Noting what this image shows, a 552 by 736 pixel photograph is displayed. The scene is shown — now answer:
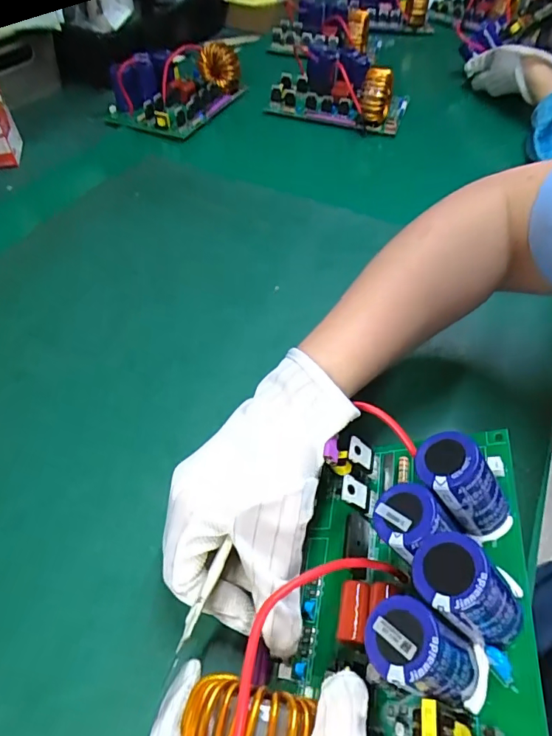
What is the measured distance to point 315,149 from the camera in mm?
694

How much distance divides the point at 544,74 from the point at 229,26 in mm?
565

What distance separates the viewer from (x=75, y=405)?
0.351m

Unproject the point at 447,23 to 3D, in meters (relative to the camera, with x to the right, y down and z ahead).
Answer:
(0.376, -0.757, 1.016)

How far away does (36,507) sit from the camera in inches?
12.16

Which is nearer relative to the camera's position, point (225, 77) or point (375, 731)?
point (375, 731)

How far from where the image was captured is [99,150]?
2.125 feet

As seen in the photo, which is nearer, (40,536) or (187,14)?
(40,536)

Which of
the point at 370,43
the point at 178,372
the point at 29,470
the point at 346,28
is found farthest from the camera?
the point at 370,43

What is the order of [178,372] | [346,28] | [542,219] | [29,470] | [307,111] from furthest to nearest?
[346,28] → [307,111] → [178,372] → [29,470] → [542,219]

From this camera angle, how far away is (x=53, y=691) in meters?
0.251

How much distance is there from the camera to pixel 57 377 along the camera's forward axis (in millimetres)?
367

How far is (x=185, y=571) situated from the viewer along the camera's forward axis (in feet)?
0.747

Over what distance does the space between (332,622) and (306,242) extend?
35.5 cm

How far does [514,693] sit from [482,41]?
35.11 inches

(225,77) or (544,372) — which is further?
(225,77)

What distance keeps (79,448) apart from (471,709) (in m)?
0.274

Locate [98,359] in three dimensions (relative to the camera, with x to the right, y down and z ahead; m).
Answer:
(-0.147, -0.007, 0.384)

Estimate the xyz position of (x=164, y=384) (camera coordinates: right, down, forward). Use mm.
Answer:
(-88, 13, 368)

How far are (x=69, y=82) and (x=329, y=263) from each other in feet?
1.733

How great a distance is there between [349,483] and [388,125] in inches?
22.81

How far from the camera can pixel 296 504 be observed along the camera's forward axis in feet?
0.749

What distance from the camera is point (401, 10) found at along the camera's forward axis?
93.6 centimetres
